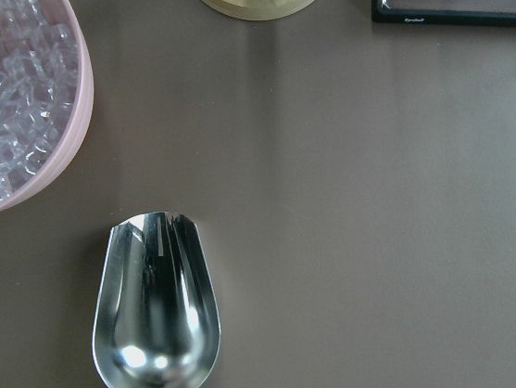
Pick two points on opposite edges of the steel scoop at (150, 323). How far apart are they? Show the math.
Physical span ≈ 9.6 cm
Endpoints: (94, 323), (220, 323)
Span in the image = 220 − 94 = 126 px
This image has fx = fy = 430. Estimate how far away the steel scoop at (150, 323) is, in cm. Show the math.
Distance from the camera = focal length × physical span ÷ span in the image = 430 × 9.6 ÷ 126 = 32.8 cm
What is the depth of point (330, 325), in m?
0.357
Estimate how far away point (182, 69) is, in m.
0.366
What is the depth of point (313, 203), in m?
0.360
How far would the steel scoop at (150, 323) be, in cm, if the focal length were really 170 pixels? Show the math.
Distance from the camera = focal length × physical span ÷ span in the image = 170 × 9.6 ÷ 126 = 13.0 cm
